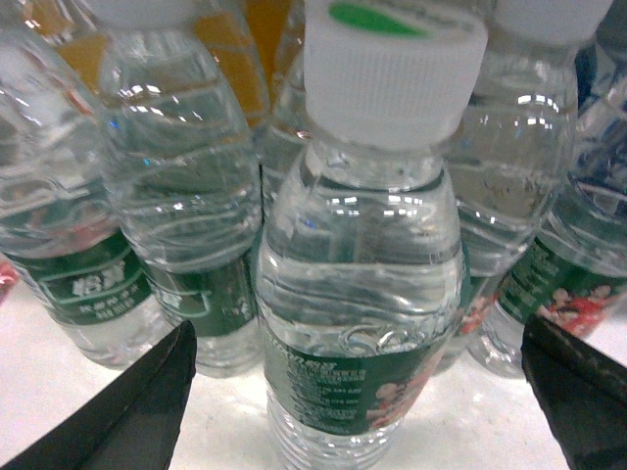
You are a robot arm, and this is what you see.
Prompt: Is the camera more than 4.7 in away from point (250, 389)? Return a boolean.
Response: true

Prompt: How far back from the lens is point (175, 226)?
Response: 6.2 in

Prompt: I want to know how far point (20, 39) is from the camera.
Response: 5.3 in

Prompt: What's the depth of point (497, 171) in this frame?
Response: 5.8 in

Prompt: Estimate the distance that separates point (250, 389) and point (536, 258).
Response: 7.3 in

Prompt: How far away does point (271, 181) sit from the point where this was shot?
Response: 6.4 in

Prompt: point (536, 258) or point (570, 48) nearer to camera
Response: point (570, 48)

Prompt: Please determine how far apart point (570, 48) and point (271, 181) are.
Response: 4.5 in

